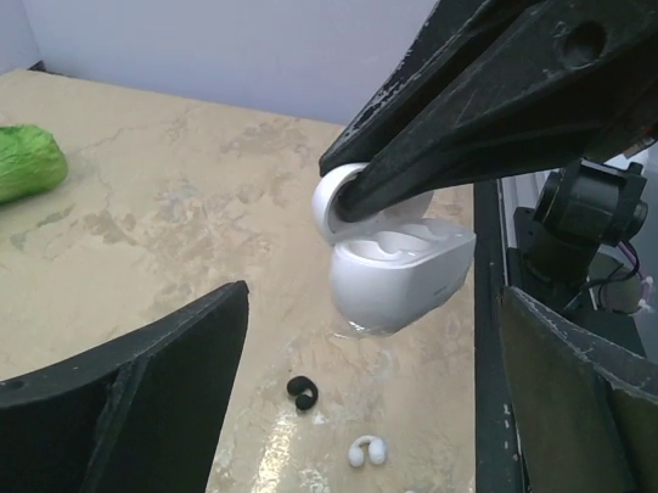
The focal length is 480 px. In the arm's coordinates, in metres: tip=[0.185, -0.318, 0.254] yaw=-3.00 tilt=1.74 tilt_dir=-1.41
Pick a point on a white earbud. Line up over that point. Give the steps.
White earbud: pixel (377, 447)
Spot straight below the gripper: (370, 297)
Offset right in the image ≈ 0.018 m
Offset up in the image ≈ 0.065 m, after correcting for the viewing angle (in raw pixels, the point is below the landing spot)
Image right, in the arm's axes = (cos(yaw), sin(yaw)) = (cos(-3.00), sin(-3.00)) = (-0.990, -0.141)
Image up, in the arm's axes = (-sin(yaw), cos(yaw)) = (0.141, -0.990)
Move = offset right × image right + offset up × image up = 0.018 × (-0.990, -0.141) + 0.065 × (0.141, -0.990) = (-0.009, -0.067) m
Target = tip + move = (0.185, -0.318) + (-0.009, -0.067) = (0.176, -0.385) m
Distance to move = √((-0.009)² + (-0.067)²) = 0.068 m
Lined up to begin with (within 0.02 m)? 0.068 ≥ 0.02, so no
